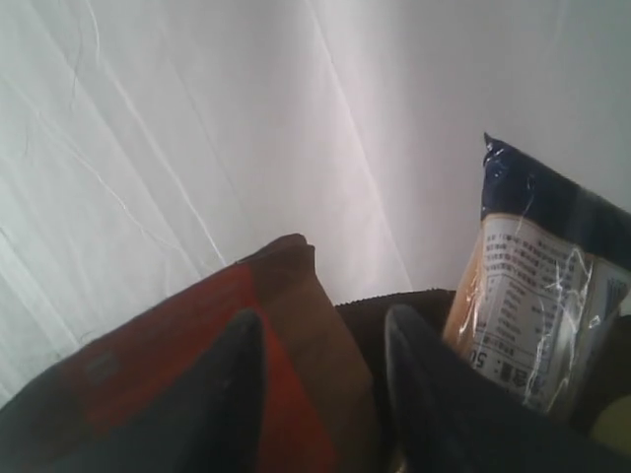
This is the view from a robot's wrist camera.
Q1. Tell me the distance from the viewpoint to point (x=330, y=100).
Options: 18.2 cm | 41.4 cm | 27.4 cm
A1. 41.4 cm

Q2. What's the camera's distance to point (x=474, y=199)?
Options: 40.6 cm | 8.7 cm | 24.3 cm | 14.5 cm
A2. 40.6 cm

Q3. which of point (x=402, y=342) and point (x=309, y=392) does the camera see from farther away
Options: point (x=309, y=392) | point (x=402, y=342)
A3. point (x=309, y=392)

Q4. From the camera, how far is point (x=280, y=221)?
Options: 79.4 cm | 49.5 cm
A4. 49.5 cm

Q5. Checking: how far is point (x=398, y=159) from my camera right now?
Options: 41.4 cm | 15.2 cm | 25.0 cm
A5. 41.4 cm

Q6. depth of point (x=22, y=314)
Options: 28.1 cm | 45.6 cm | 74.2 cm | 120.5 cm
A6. 74.2 cm

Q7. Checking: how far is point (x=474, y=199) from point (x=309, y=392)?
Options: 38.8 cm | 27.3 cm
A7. 27.3 cm

